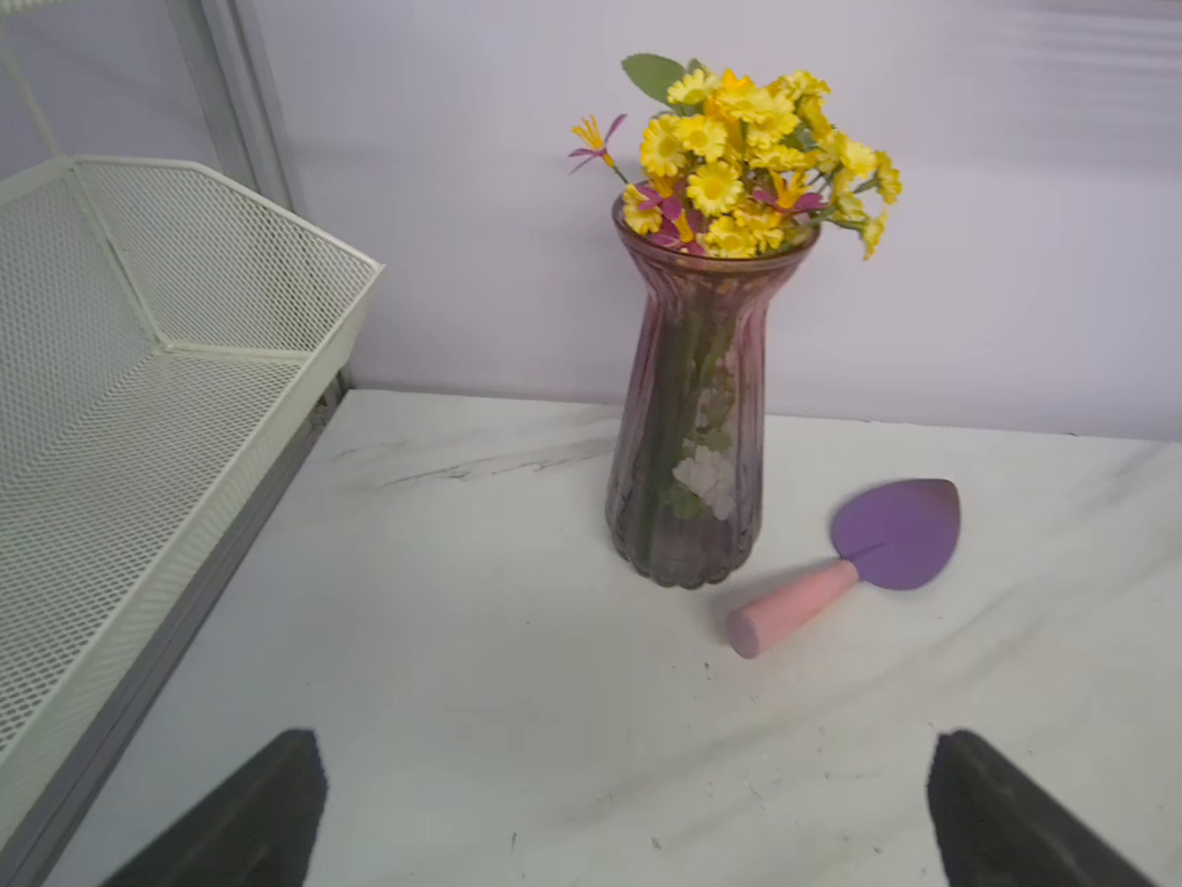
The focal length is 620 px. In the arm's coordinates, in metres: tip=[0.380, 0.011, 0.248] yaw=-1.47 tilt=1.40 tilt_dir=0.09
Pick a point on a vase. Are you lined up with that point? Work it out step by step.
Vase: pixel (689, 446)
Spot straight below the gripper: below the picture
Offset right in the picture ≈ 0.033 m
Offset up in the picture ≈ 0.225 m
Picture right, in the arm's axes = (cos(yaw), sin(yaw)) = (cos(-1.47), sin(-1.47)) = (0.101, -0.995)
Picture up, in the arm's axes = (-sin(yaw), cos(yaw)) = (0.995, 0.101)
Move = offset right × picture right + offset up × picture up = 0.033 × (0.101, -0.995) + 0.225 × (0.995, 0.101) = (0.227, -0.010) m
Target = tip + move = (0.380, 0.011) + (0.227, -0.010) = (0.607, 0.001) m
Distance to move = √(0.227² + (-0.010)²) = 0.227 m
Lined up (within 0.02 m)? 0.227 ≥ 0.02, so no
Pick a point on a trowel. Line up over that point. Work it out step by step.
Trowel: pixel (864, 557)
Spot straight below the gripper: below the picture
Offset right in the picture ≈ 0.157 m
Offset up in the picture ≈ 0.233 m
Picture right, in the arm's axes = (cos(yaw), sin(yaw)) = (cos(-1.47), sin(-1.47)) = (0.101, -0.995)
Picture up, in the arm's axes = (-sin(yaw), cos(yaw)) = (0.995, 0.101)
Move = offset right × picture right + offset up × picture up = 0.157 × (0.101, -0.995) + 0.233 × (0.995, 0.101) = (0.248, -0.133) m
Target = tip + move = (0.380, 0.011) + (0.248, -0.133) = (0.628, -0.122) m
Distance to move = √(0.248² + (-0.133)²) = 0.281 m
Lined up to begin with (within 0.02 m)? 0.281 ≥ 0.02, so no
